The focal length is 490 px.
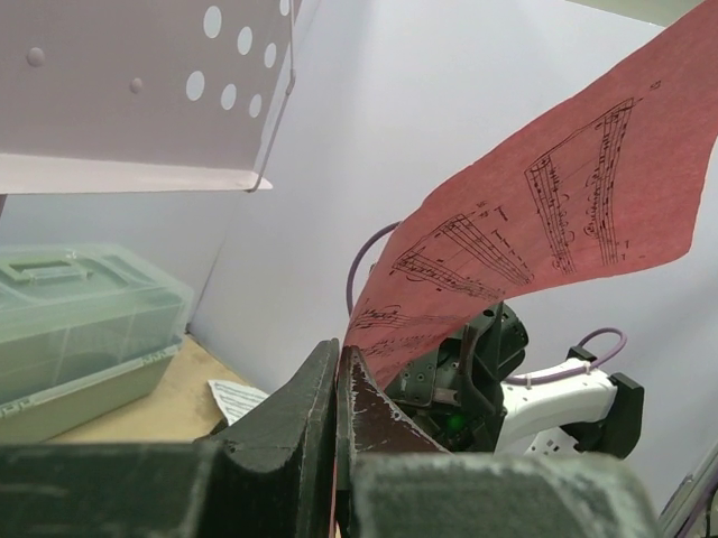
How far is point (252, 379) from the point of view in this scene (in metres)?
1.110

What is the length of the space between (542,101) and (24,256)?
2.760 feet

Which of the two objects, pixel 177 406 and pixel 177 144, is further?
pixel 177 406

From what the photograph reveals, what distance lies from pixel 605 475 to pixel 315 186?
1.030 metres

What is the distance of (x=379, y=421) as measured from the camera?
84 millimetres

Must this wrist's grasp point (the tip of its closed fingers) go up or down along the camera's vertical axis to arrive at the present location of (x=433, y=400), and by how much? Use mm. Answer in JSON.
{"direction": "down", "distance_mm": 69}

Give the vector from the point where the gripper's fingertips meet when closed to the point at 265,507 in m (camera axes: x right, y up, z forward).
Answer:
(-0.003, 0.002, -0.102)

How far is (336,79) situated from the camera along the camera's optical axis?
3.342 feet

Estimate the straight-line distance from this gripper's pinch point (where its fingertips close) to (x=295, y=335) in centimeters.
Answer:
92.7

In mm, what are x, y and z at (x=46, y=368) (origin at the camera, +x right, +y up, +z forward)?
(-379, -120, 586)

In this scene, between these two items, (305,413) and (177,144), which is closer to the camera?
(305,413)

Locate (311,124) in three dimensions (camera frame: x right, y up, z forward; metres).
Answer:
(-0.103, 0.311, 1.046)

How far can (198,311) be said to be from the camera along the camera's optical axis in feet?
3.907

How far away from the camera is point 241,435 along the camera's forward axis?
0.255ft

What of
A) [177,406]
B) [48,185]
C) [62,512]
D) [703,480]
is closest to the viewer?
[62,512]

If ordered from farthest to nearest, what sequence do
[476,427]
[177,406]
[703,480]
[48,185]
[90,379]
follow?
[177,406] → [703,480] → [90,379] → [476,427] → [48,185]

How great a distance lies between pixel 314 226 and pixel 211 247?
273 mm

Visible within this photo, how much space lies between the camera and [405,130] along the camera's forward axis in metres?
0.947

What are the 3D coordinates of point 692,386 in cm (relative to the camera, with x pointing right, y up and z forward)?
(52.0, -18.3, 74.1)

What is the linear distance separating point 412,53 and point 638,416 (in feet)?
2.431

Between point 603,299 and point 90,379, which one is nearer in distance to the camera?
point 90,379

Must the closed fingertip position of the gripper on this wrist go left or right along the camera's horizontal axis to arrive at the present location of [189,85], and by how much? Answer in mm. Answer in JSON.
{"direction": "left", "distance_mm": 108}

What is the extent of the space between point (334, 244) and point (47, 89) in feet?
2.587

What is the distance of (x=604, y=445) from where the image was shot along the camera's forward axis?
56.7 cm

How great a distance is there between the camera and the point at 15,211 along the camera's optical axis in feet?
2.403

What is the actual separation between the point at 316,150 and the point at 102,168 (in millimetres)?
789

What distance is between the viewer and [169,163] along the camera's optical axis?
13.25 inches
